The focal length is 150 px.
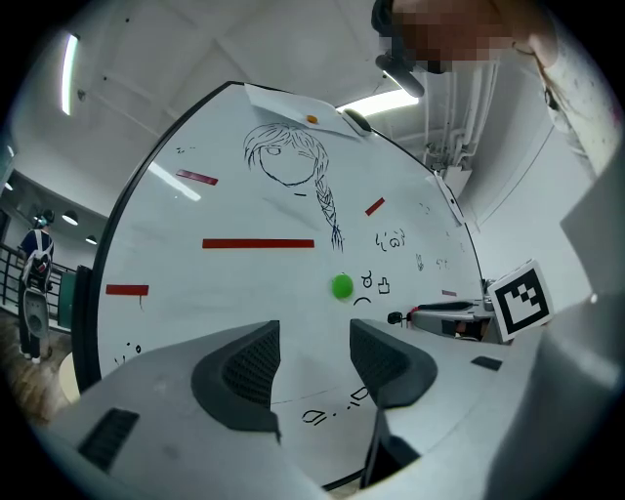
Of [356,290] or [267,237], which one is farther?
[356,290]

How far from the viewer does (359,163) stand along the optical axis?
0.30 meters

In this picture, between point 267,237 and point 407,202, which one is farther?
point 407,202

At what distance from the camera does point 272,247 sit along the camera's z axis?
6.54 inches

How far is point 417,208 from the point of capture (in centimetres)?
35.2

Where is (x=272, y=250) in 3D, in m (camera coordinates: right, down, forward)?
(-0.048, 0.001, 0.165)

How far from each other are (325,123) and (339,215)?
291mm

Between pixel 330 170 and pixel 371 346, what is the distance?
27.1cm

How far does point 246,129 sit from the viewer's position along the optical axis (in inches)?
8.36

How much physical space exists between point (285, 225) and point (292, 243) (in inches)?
1.02

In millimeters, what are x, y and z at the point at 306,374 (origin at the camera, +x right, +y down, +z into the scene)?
(-10, 136, 132)

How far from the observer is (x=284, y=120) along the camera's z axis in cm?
26.2

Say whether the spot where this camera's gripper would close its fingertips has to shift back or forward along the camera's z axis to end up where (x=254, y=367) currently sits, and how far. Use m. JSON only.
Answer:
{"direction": "back", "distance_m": 0.049}

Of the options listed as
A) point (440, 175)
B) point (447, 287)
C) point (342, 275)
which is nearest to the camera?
point (342, 275)

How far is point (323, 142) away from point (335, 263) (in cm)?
27.0

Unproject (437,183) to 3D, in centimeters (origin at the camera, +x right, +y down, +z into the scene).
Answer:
(63.4, -34.5, 59.2)

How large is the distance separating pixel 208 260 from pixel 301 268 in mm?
102

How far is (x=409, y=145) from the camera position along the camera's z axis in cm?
200.1

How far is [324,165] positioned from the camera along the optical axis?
252 mm

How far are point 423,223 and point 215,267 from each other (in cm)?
45.1

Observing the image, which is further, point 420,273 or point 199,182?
point 420,273

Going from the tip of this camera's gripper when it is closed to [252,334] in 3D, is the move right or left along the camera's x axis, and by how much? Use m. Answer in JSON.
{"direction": "left", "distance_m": 0.042}

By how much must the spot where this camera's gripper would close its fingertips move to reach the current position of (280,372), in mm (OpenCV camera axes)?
(-43, 73, 14)

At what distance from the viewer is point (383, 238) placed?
24.6 centimetres

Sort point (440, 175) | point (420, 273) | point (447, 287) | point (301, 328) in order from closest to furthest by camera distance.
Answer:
point (301, 328) < point (420, 273) < point (447, 287) < point (440, 175)

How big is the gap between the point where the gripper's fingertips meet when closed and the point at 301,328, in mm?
55

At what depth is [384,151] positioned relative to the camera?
1.322 ft
